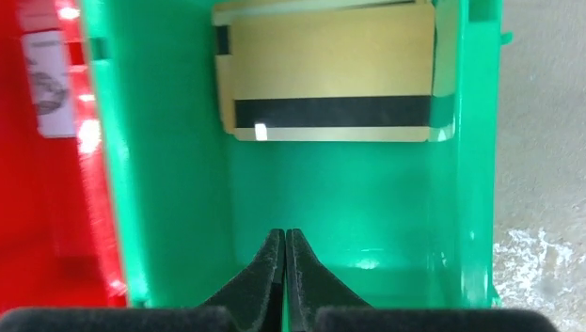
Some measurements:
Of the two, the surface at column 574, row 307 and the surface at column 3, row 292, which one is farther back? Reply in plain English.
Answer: The surface at column 3, row 292 is deeper.
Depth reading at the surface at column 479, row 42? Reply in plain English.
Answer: Approximately 104 mm.
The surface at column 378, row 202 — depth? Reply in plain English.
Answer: Looks like 194 mm.
